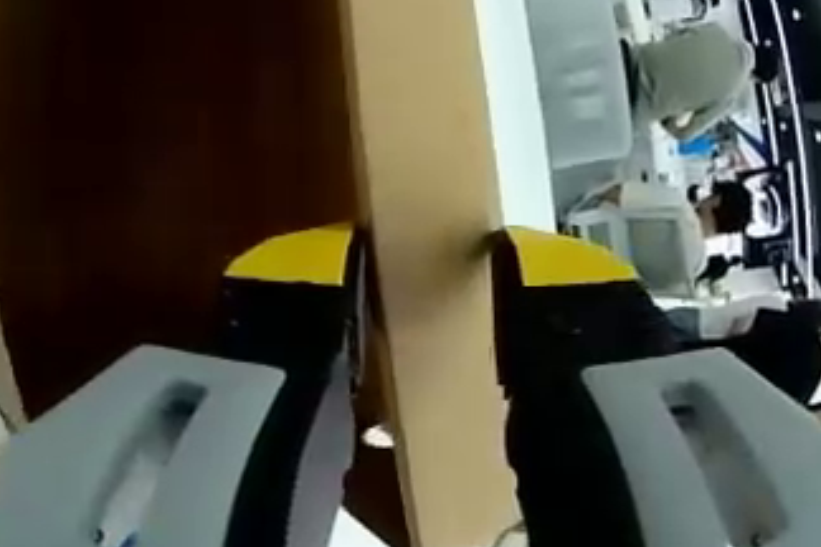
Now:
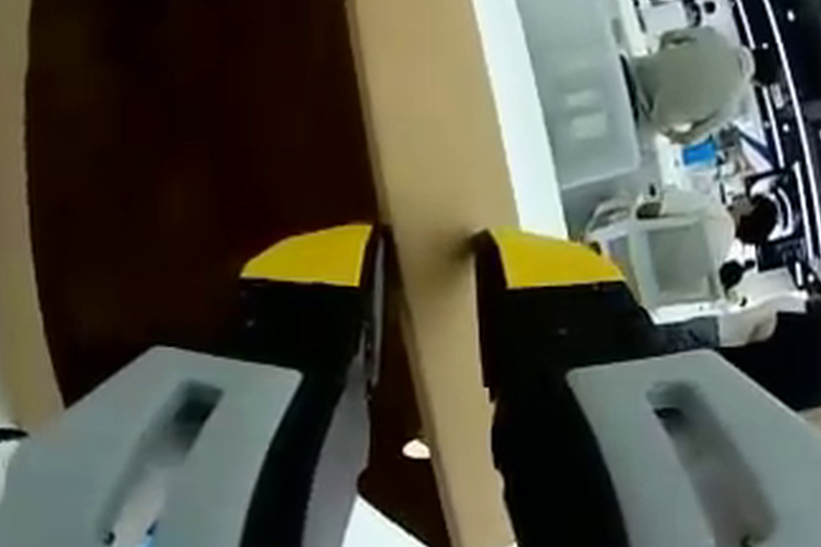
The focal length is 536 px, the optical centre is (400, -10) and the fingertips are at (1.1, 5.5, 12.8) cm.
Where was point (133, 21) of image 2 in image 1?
out of view
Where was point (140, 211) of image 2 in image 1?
[112, 166]
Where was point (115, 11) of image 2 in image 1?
out of view
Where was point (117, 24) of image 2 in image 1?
out of view
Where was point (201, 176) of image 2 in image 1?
[177, 132]
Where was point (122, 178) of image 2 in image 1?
[96, 133]
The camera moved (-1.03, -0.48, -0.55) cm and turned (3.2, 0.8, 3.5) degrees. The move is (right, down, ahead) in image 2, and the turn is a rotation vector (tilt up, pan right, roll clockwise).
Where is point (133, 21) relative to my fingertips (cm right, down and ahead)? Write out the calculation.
In image 1: out of view, so can't triangulate
Depth ~ 29.3 cm
Right of the camera ~ -16.0 cm
Down from the camera ~ 1.8 cm
From the fingertips = (right, down, depth) - fingertips = (-16.0, 1.8, 29.3) - (1.1, 5.5, 12.8) = (-17.1, -3.7, 16.5) cm
Between the fingers? no
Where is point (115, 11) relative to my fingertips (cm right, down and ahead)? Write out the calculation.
In image 1: out of view, so can't triangulate
Depth ~ 28.6 cm
Right of the camera ~ -16.9 cm
Down from the camera ~ 1.2 cm
From the fingertips = (right, down, depth) - fingertips = (-16.9, 1.2, 28.6) - (1.1, 5.5, 12.8) = (-18.0, -4.3, 15.8) cm
Between the fingers? no
